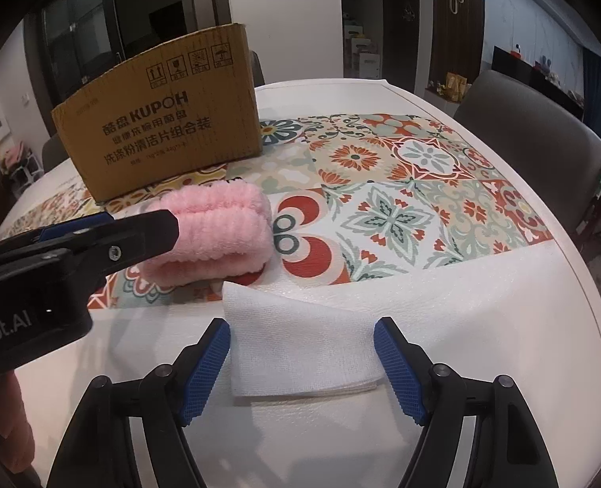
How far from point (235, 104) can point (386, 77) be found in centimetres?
346.7

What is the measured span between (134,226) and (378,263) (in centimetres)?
14.1

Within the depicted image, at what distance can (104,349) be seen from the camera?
12.1cm

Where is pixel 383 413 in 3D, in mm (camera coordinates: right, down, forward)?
(42, 85, 97)

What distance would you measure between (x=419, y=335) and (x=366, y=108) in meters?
0.374

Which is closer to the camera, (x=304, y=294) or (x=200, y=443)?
(x=200, y=443)

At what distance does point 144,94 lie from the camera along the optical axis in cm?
16.7

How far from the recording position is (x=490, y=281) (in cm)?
13.8

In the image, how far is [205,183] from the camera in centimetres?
23.6

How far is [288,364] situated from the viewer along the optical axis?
0.374ft

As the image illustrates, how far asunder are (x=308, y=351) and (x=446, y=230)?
143 millimetres

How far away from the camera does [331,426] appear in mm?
95

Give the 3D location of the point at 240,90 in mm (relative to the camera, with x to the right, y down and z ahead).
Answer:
(-57, -147, 195)

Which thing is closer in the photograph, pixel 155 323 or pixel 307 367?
pixel 307 367

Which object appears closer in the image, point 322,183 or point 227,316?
point 227,316

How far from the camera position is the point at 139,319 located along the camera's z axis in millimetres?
138

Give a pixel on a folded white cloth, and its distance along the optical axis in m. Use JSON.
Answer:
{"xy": [302, 343], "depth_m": 0.119}

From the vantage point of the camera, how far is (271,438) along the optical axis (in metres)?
0.092
